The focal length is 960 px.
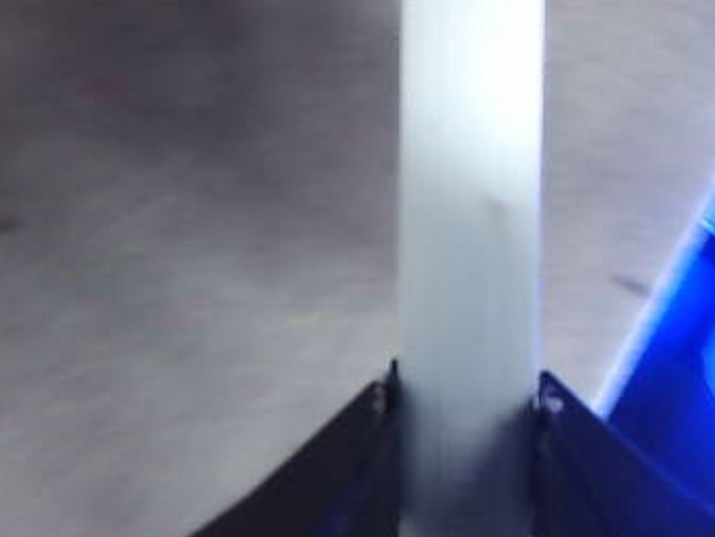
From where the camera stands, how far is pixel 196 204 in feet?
0.81

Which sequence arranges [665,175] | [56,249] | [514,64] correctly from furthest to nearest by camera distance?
[56,249]
[665,175]
[514,64]

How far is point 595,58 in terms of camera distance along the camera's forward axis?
230mm

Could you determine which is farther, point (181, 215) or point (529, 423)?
point (181, 215)

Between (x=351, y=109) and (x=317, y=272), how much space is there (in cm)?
4.2

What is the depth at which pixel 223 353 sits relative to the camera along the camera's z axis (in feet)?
0.82

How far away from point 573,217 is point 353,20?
0.242ft

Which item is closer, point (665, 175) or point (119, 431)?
point (665, 175)

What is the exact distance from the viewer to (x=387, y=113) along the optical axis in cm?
23.9

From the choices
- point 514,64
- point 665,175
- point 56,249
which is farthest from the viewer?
point 56,249

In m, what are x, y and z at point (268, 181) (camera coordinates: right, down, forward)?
(-0.022, -0.022, 0.245)

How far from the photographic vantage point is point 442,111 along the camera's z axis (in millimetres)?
113

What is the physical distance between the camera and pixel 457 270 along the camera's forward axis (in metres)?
0.12

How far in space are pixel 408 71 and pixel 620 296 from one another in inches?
5.43

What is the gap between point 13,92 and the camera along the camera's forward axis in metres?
0.25

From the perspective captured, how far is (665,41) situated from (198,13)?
11.6 cm

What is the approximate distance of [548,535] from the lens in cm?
11.8

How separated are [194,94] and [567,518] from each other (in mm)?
168

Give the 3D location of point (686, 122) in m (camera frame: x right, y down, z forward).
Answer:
(0.081, -0.036, 0.229)

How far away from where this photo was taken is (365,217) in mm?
242

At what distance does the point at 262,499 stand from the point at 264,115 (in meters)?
0.16

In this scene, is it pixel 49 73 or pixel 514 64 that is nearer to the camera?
pixel 514 64

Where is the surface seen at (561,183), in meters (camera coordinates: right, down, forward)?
(0.050, -0.021, 0.235)
